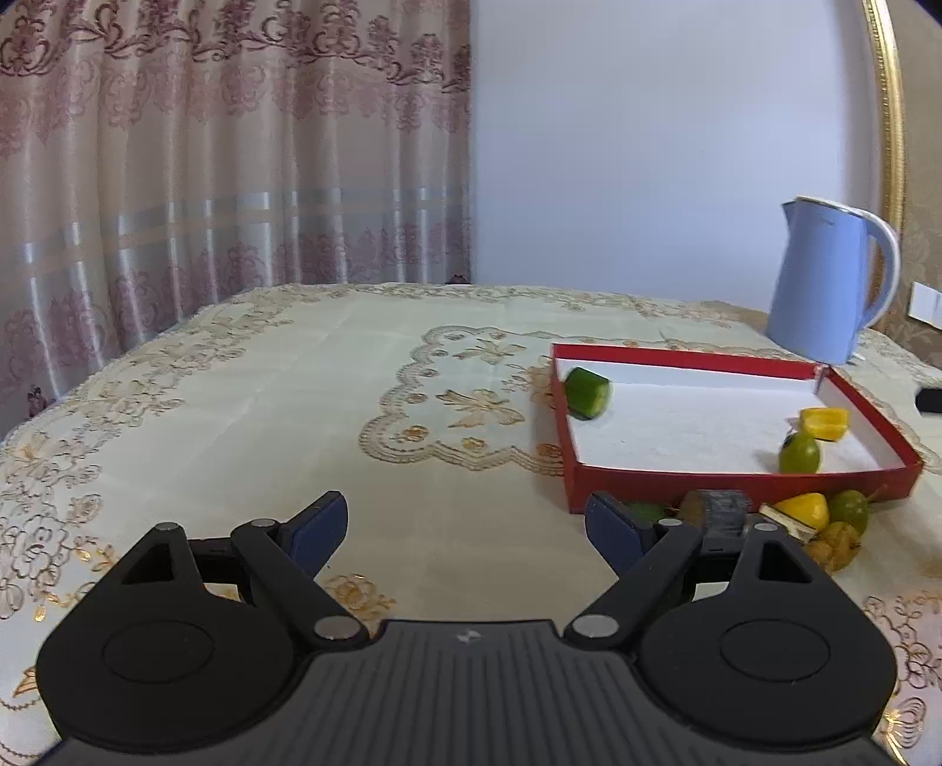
Q: Which way should the gripper drift, right or left, to steer clear of the shallow red cardboard tray near (669,488)?
A: left
Q: To push the blue kettle near (819,312) off the farther of the photo's left and right edges, which side of it do I poke, right or left?
A: right
Q: If a divider is placed between the green chunk near (587,389) and the blue kettle near (819,312), on which side of it in the image does the blue kettle near (819,312) end up, left or right?
A: right
Q: Which direction, left or right, would a camera pan that heads toward the shallow red cardboard tray near (669,488)?
A: right
